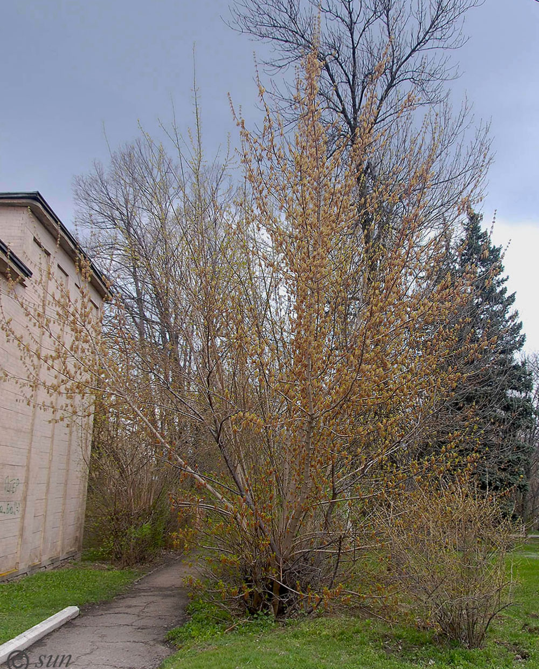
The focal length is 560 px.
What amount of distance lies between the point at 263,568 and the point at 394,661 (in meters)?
2.10

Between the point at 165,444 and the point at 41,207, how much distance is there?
5953 mm

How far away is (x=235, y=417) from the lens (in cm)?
656

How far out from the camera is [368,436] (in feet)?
23.3

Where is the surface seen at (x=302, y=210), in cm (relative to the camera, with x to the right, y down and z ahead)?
(38, -140, 634)

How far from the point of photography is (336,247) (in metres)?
7.10

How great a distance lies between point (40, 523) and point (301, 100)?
9.16 metres

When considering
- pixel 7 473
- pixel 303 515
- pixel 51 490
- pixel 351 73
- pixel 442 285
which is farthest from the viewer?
pixel 351 73

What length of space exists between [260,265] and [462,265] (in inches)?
413

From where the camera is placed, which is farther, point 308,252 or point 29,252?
point 29,252

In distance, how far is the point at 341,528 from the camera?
7.16 m

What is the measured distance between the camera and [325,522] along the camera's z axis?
690cm

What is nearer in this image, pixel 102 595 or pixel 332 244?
pixel 332 244

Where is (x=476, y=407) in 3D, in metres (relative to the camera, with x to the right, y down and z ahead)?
(3.89, 1.36, 10.50)

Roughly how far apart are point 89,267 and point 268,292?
2592 millimetres

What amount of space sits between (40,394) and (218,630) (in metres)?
6.07

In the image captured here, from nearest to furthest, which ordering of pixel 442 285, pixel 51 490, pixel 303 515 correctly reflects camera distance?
1. pixel 442 285
2. pixel 303 515
3. pixel 51 490

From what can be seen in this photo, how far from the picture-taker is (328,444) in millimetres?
6484

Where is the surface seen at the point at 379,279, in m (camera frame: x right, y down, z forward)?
(1.44, -0.72, 7.34)

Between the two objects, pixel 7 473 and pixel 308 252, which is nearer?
pixel 308 252

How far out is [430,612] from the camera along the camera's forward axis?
18.9ft

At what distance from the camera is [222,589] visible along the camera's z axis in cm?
701

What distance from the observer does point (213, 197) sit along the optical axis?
8.33 metres
